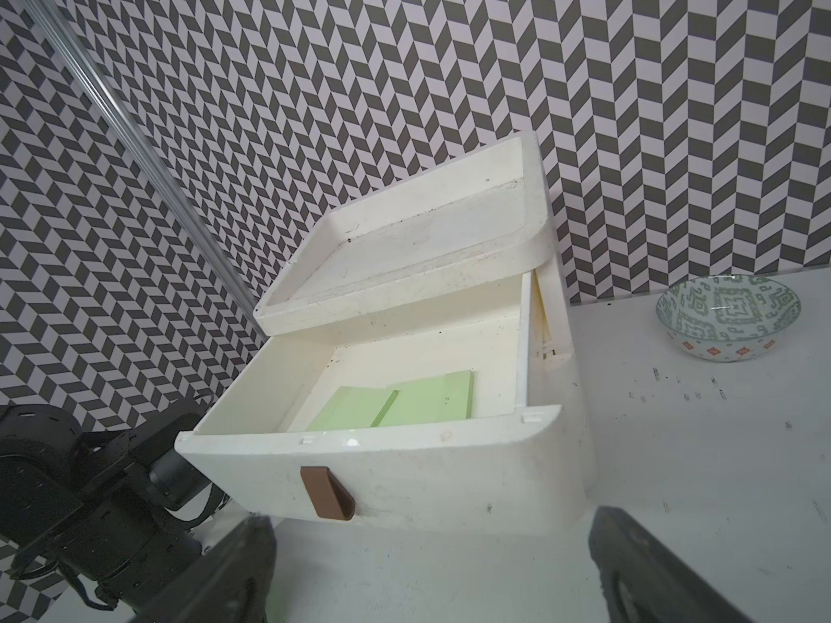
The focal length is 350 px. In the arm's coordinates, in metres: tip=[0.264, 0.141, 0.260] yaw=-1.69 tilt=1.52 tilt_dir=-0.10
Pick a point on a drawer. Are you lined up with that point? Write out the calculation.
Drawer: pixel (496, 472)
Going straight down, the gripper lands: below the picture
Error right in the picture ~ 0.019 m
Error up in the picture ~ 0.050 m
Picture right, in the arm's axes = (cos(yaw), sin(yaw)) = (cos(-1.69), sin(-1.69)) = (-0.119, -0.993)
Picture up, in the arm's axes = (-sin(yaw), cos(yaw)) = (0.993, -0.119)
Move = error right * picture right + error up * picture up = 0.019 * (-0.119, -0.993) + 0.050 * (0.993, -0.119) = (0.047, -0.025) m
New position = tip + move = (0.264, 0.141) + (0.047, -0.025) = (0.311, 0.116) m
Length of the move = sqrt(0.047**2 + (-0.025)**2) = 0.053 m
Lined up (within 0.02 m)? 0.053 >= 0.02, so no
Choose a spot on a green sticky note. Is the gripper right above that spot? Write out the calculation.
Green sticky note: pixel (431, 400)
Going straight down, the gripper lands: below the picture
Error right in the picture ~ -0.018 m
Error up in the picture ~ 0.147 m
Picture right, in the arm's axes = (cos(yaw), sin(yaw)) = (cos(-1.69), sin(-1.69)) = (-0.119, -0.993)
Picture up, in the arm's axes = (-sin(yaw), cos(yaw)) = (0.993, -0.119)
Move = error right * picture right + error up * picture up = -0.018 * (-0.119, -0.993) + 0.147 * (0.993, -0.119) = (0.148, 0.000) m
New position = tip + move = (0.264, 0.141) + (0.148, 0.000) = (0.412, 0.141) m
Length of the move = sqrt(0.148**2 + 0.000**2) = 0.148 m
Lined up (within 0.02 m)? 0.148 >= 0.02, so no
